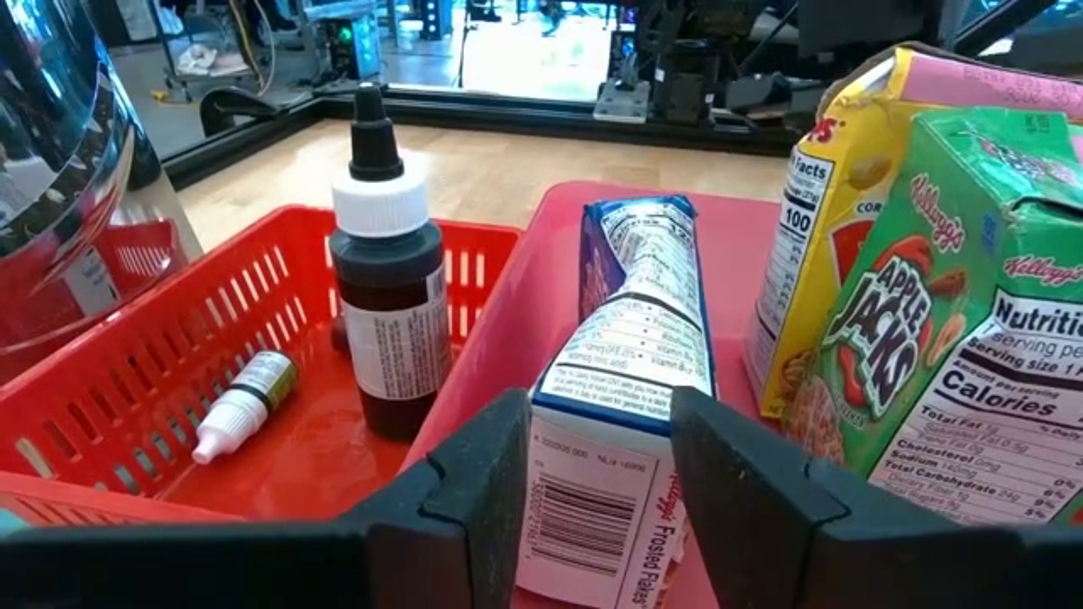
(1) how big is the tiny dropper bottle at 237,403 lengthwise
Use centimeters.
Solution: 4.7
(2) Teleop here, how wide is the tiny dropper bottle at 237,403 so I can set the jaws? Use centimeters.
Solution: 1.8
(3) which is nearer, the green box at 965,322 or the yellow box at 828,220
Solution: green box
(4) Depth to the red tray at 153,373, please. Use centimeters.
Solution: 17.5
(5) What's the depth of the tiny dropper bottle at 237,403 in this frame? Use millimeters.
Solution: 191
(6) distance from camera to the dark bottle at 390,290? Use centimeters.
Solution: 16.0
